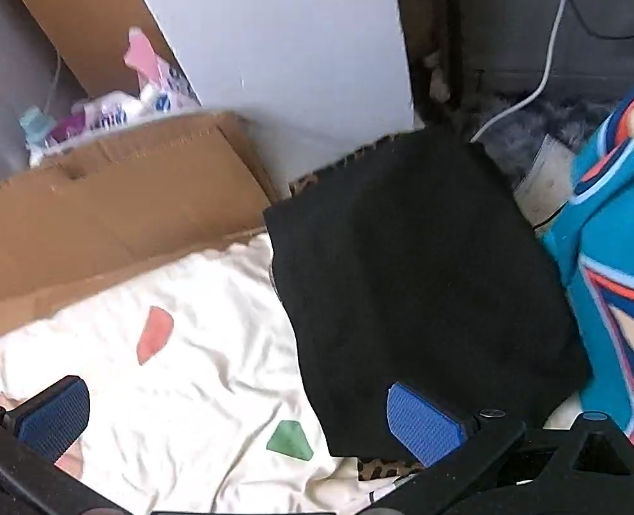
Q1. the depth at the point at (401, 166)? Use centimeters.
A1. 51.6 cm, roughly.

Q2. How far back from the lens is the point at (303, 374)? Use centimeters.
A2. The depth is 43.7 cm.

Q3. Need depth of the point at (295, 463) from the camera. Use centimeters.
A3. I'd estimate 46.4 cm.

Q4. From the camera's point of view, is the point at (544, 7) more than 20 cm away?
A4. Yes.

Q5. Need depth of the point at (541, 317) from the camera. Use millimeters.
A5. Roughly 431 mm from the viewpoint.

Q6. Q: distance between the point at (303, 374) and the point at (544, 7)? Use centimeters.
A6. Just about 60.9 cm.

